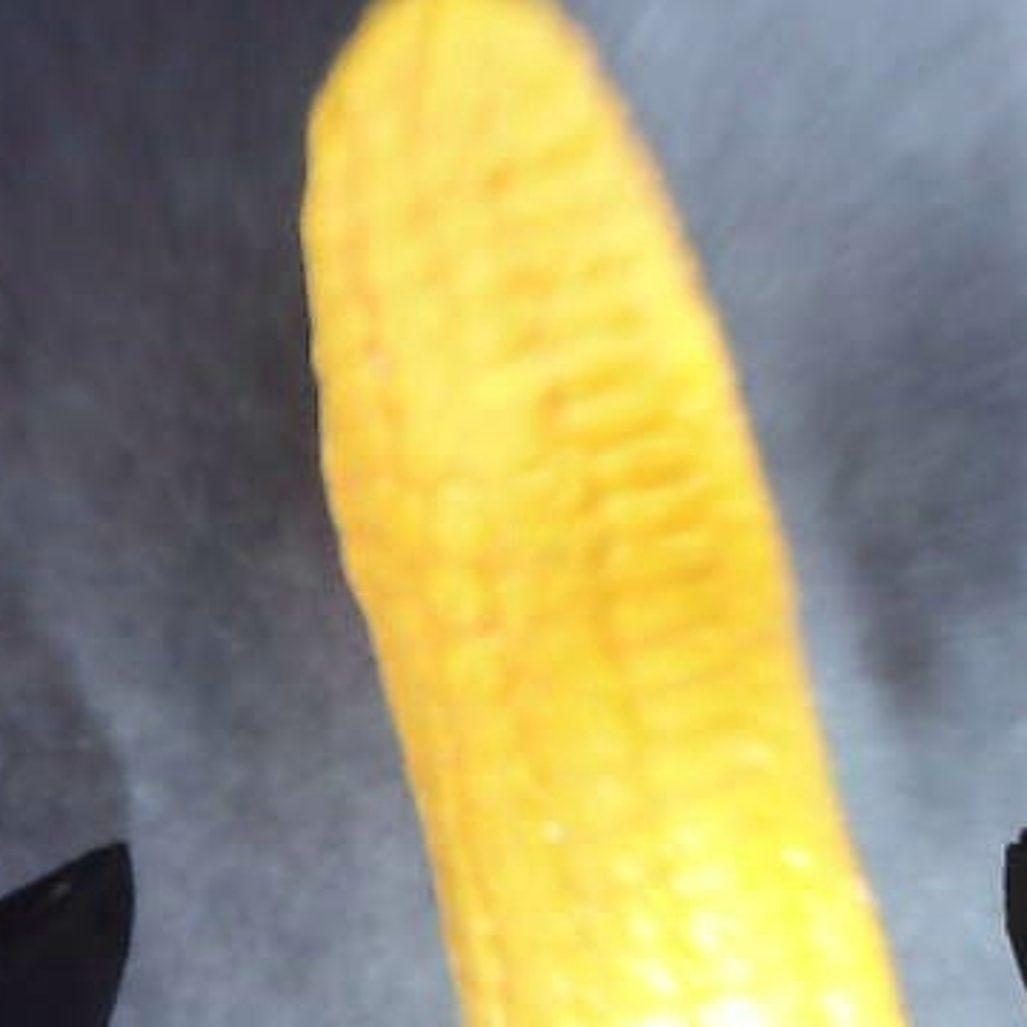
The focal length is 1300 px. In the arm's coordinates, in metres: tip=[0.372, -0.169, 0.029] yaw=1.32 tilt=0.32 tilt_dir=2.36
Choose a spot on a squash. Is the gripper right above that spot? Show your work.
Squash: pixel (596, 702)
Where the gripper would land: (573, 880)
Offset right in the picture ≈ -0.001 m
Offset up in the picture ≈ 0.021 m
Picture right, in the arm's axes = (cos(yaw), sin(yaw)) = (cos(1.32), sin(1.32)) = (0.248, 0.969)
Picture up, in the arm's axes = (-sin(yaw), cos(yaw)) = (-0.969, 0.248)
Move = offset right × picture right + offset up × picture up = -0.001 × (0.248, 0.969) + 0.021 × (-0.969, 0.248) = (-0.021, 0.004) m
Goal = tip + move = (0.372, -0.169) + (-0.021, 0.004) = (0.351, -0.165) m
Length of the move = √((-0.021)² + 0.004²) = 0.021 m
Lined up (within 0.02 m)? 0.021 ≥ 0.02, so no
